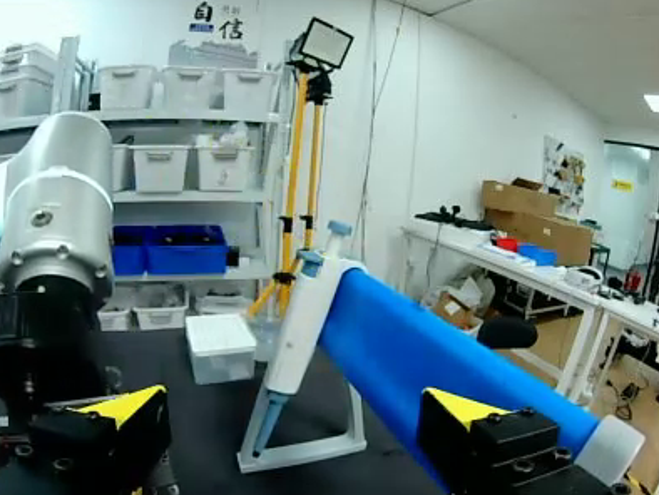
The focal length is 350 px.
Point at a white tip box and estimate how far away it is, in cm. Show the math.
Pixel: (219, 338)
Endpoints: (189, 351), (254, 346)
Apparent size = √((254 - 189)² + (351 - 346)²) = 65 px
Real size ≈ 10.3 cm
Depth = focal length · real size / apparent size = 350 · 10.3 / 65 = 55.5 cm
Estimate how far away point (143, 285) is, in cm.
203.0
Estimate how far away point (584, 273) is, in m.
1.254
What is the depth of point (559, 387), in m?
1.283
